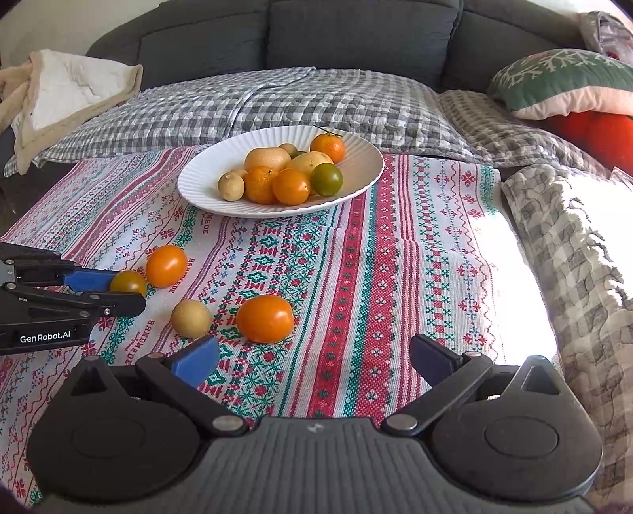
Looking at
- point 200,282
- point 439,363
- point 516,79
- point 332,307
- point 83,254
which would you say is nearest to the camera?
point 439,363

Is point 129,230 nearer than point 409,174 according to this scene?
Yes

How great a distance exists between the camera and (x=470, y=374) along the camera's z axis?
73 mm

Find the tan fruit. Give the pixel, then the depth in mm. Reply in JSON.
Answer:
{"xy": [191, 318], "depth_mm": 176}

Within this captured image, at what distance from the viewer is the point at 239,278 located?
0.226m

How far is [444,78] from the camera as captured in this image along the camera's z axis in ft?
2.133

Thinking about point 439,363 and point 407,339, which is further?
point 407,339

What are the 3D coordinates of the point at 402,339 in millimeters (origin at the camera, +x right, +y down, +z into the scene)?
(56, 45, 177)

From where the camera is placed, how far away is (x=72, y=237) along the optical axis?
0.279 m

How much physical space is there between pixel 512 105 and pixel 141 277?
54.7 centimetres

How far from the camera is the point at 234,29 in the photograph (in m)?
0.731

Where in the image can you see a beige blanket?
(59,91)

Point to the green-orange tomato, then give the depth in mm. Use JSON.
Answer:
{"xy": [127, 283], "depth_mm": 196}

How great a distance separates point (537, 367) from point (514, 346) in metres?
0.116

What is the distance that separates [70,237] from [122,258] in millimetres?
135

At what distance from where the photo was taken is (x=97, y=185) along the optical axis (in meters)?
0.375

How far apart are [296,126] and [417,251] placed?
0.806ft

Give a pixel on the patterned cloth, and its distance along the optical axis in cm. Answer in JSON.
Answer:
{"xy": [356, 277], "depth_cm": 21.8}

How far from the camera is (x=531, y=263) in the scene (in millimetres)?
231

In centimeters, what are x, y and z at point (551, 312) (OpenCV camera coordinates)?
(20.3, 3.8, 18.9)

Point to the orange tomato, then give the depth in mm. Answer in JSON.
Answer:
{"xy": [265, 318], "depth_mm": 171}

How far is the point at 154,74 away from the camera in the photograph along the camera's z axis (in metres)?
0.824
